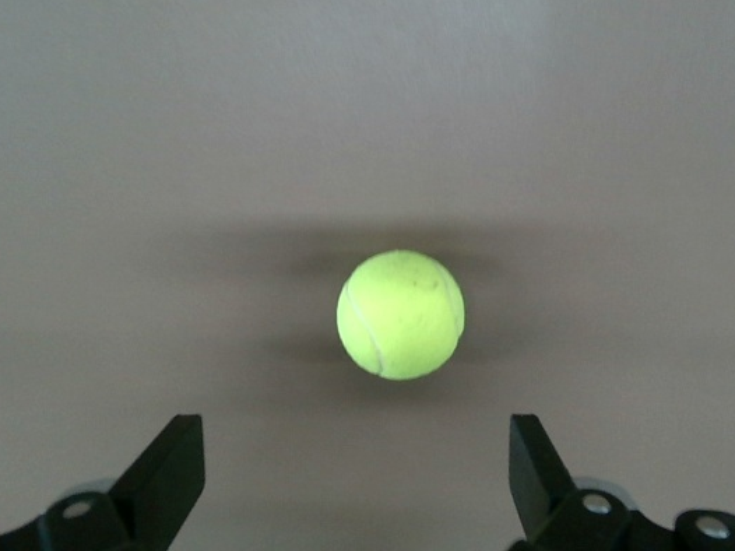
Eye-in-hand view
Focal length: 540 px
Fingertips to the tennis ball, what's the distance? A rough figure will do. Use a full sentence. The distance separating the tennis ball from the fingertips is 104mm.
